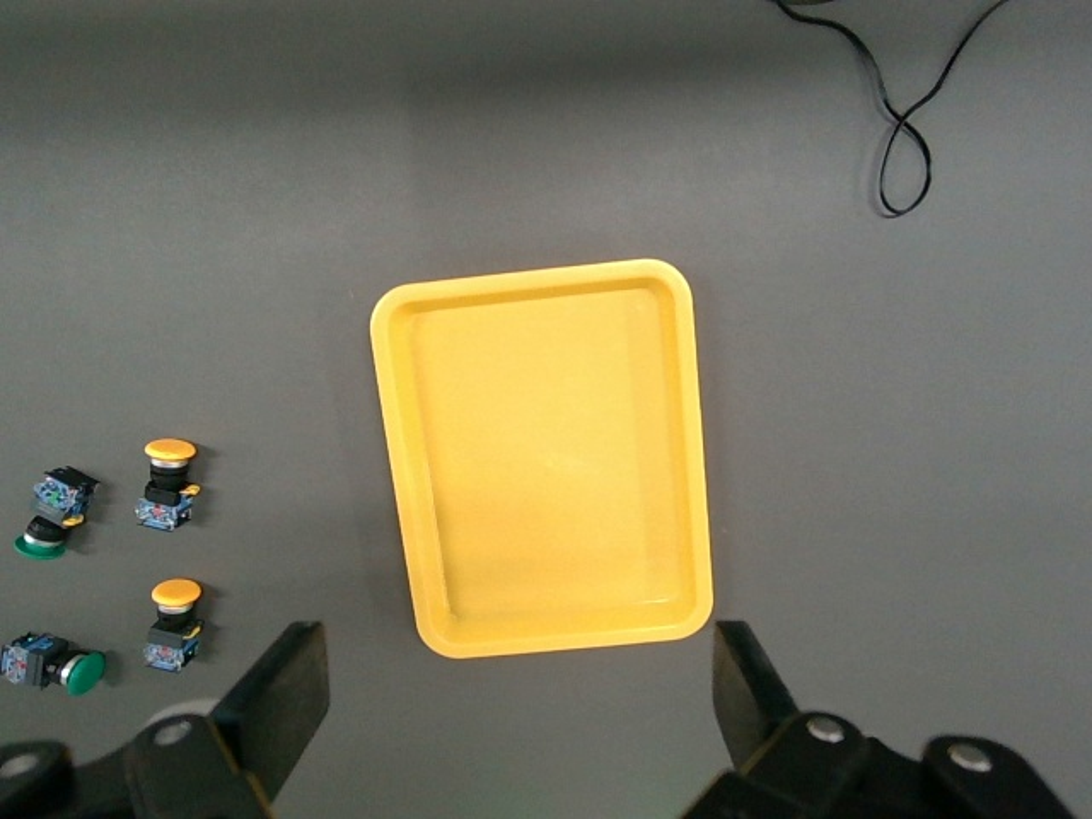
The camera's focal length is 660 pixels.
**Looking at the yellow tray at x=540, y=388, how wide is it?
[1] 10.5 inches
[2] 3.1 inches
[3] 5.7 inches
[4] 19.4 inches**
1

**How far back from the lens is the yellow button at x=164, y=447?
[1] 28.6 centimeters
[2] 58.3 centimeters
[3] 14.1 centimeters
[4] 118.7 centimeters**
2

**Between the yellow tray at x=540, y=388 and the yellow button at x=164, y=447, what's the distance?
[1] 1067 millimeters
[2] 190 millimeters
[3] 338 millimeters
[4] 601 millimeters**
3

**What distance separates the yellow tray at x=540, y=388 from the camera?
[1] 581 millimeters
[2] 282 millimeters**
1

